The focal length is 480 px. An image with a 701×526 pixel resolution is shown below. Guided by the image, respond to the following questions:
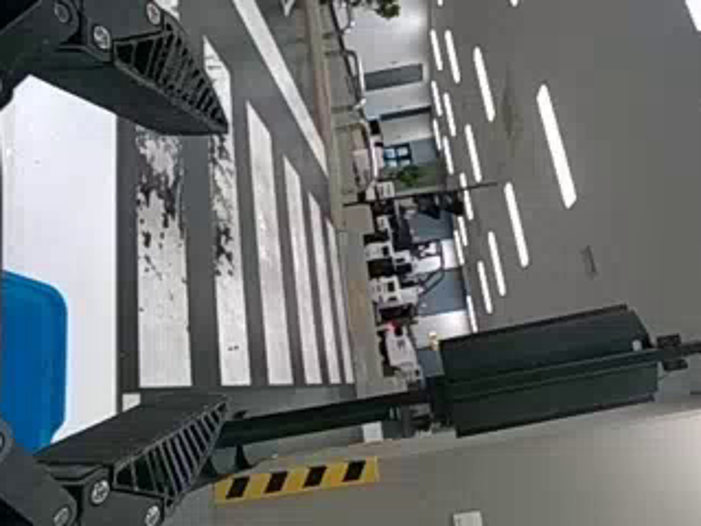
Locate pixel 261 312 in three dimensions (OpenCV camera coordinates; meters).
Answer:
(-0.601, 0.339, 3.360)

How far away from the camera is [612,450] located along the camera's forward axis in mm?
1950

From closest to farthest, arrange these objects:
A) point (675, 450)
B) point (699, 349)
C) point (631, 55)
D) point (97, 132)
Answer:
point (97, 132) < point (699, 349) < point (675, 450) < point (631, 55)

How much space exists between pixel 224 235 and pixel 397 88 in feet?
22.68

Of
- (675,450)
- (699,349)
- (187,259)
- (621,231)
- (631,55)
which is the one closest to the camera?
(699,349)

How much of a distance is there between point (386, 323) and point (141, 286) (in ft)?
22.43

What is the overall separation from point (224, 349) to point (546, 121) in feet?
11.73

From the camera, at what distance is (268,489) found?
88.37 inches

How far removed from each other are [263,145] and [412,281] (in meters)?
4.98

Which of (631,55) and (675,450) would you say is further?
(631,55)

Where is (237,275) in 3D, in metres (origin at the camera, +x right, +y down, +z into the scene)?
(-0.697, 0.075, 3.070)

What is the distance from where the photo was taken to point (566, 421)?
219.5 cm

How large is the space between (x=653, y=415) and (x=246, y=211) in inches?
107.80

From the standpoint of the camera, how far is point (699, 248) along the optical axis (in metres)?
2.41

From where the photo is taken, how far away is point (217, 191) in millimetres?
3003

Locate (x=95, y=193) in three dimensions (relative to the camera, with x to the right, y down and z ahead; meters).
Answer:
(-0.321, -0.088, 0.635)

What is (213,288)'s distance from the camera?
8.883ft

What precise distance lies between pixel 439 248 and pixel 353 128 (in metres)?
2.64

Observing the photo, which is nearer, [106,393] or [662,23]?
[106,393]

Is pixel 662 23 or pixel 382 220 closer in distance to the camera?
pixel 662 23

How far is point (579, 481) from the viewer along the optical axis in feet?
6.42

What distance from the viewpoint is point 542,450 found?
2.01 meters

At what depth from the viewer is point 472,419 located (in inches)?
62.05
